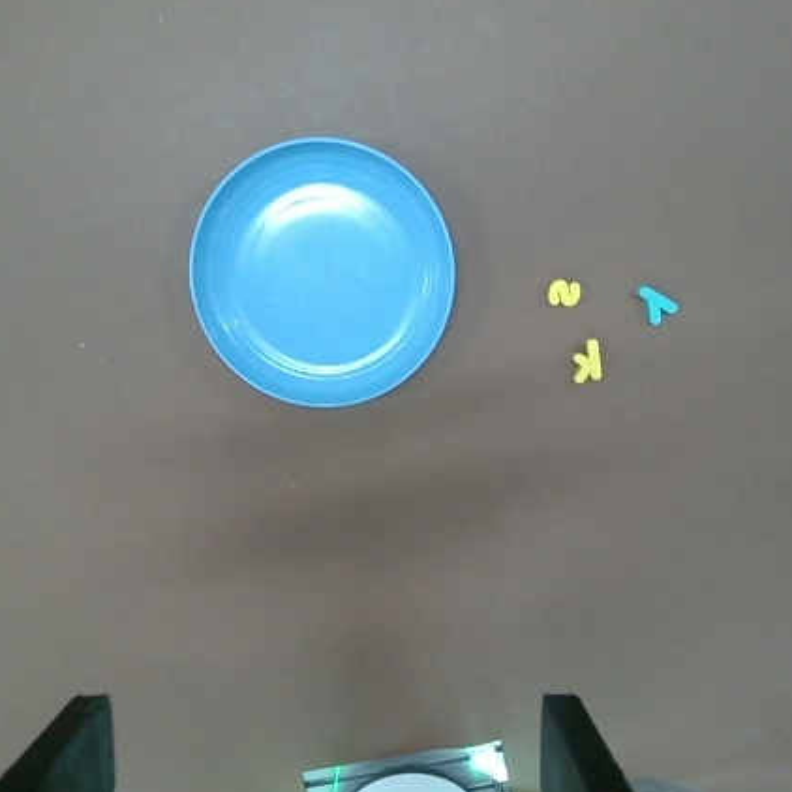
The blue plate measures 198 mm across.
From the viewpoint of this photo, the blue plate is 560 mm away.
